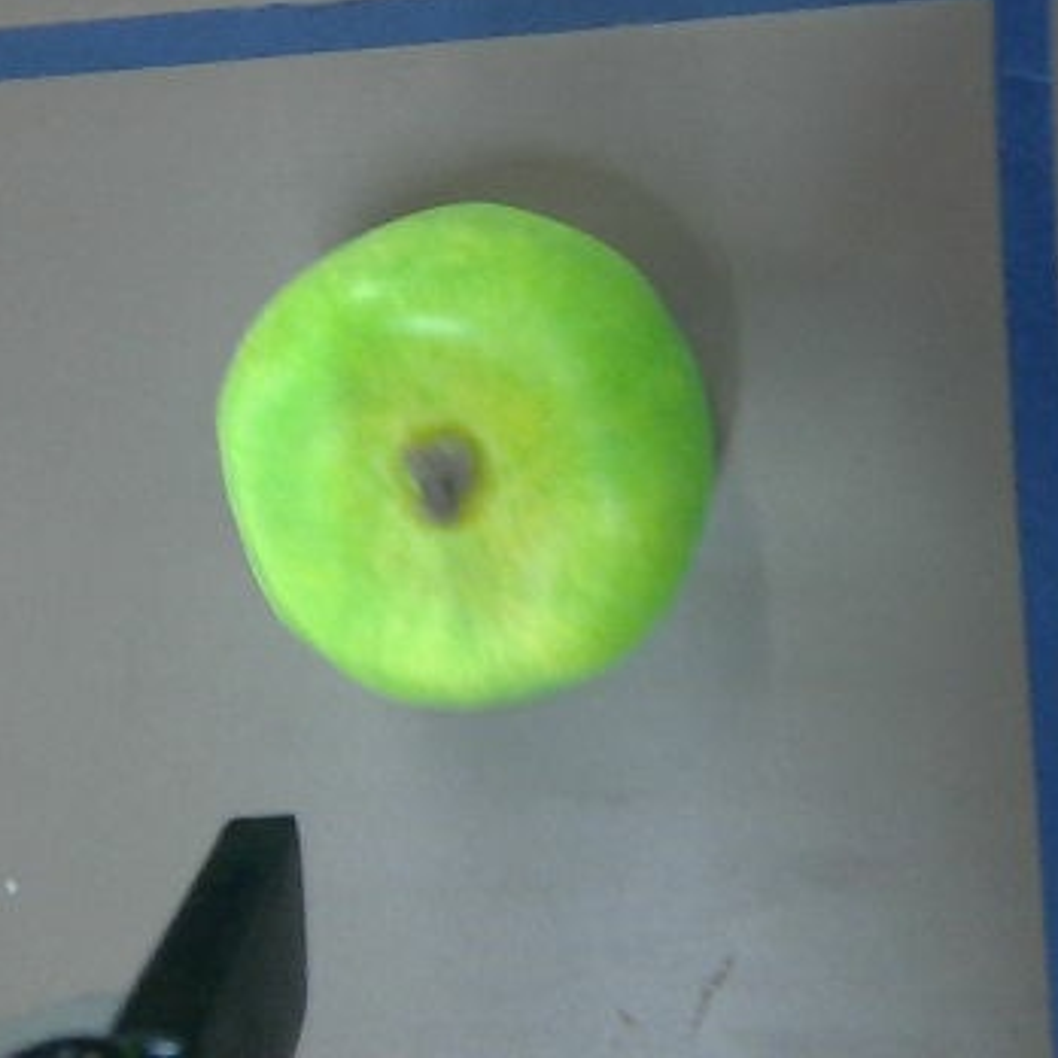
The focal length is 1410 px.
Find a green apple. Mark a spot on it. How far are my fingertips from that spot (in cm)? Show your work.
Where the fingertips would meet: pixel (722, 839), depth: about 16.0 cm
Green apple: pixel (466, 427), depth: about 21.6 cm
Ahead = object depth - fingertip depth = 21.6 - 16.0 = 5.6 cm
Right of the fingertips: about -3.5 cm
Down from the fingertips: about -4.3 cm
Distance = sqrt(ahead^2 + right^2 + down^2) = sqrt(5.6^2 + (-3.5)^2 + (-4.3)^2) = 7.9 cm
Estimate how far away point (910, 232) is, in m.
0.232
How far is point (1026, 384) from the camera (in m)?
0.234
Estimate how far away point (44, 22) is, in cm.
25.0
